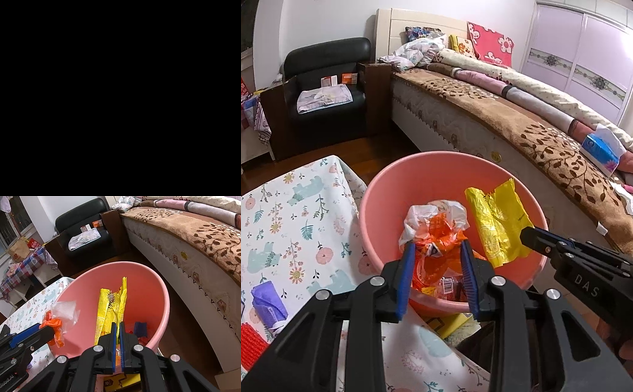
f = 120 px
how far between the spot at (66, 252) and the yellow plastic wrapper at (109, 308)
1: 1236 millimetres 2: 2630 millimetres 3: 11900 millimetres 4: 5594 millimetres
1: 1236 millimetres
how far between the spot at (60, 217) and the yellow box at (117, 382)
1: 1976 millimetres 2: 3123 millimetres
1: 1976 millimetres
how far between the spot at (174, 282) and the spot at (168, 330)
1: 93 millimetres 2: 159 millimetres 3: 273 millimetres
3: 273 millimetres
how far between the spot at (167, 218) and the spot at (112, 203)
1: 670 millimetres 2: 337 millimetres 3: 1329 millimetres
3: 1329 millimetres
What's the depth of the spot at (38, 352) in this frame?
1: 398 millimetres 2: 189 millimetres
2: 189 millimetres
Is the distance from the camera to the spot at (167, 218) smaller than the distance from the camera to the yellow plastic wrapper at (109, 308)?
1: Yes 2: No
2: No
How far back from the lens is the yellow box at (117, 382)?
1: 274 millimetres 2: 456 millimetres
1: 274 millimetres
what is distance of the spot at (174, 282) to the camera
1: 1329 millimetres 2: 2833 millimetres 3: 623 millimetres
3: 623 millimetres
